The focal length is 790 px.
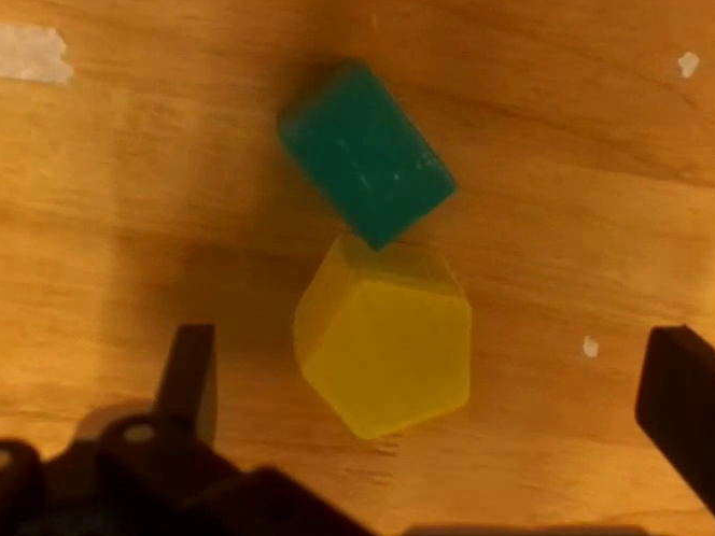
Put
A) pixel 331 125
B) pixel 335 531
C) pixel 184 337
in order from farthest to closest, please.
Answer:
pixel 331 125
pixel 184 337
pixel 335 531

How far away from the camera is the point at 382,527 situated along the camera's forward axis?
23.0cm

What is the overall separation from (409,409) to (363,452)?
5.0cm

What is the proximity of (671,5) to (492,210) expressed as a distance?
2.47 inches

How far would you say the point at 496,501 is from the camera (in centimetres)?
23.1

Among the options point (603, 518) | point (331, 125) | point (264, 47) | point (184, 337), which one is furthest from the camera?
point (603, 518)

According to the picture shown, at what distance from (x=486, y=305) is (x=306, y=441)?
0.205 feet

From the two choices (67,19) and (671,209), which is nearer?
(67,19)

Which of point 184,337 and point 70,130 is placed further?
point 70,130

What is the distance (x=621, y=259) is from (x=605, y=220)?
12mm

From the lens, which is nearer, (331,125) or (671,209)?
(331,125)

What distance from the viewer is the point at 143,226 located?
0.653ft

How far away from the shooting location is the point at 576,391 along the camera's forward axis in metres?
0.224

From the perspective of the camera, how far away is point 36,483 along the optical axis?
0.100 metres

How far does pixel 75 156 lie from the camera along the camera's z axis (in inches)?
7.59

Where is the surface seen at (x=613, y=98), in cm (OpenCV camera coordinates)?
(6.2, -4.2, 20.2)

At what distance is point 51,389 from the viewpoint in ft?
0.685

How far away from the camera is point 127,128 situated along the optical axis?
0.192 metres

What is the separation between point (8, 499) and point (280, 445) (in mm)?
130

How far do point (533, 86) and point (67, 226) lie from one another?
0.122 metres

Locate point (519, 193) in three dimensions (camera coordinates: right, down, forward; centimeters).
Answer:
(4.1, -1.9, 20.6)

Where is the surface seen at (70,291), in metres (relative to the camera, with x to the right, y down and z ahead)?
(-0.075, 0.006, 0.202)

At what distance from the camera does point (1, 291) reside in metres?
0.200
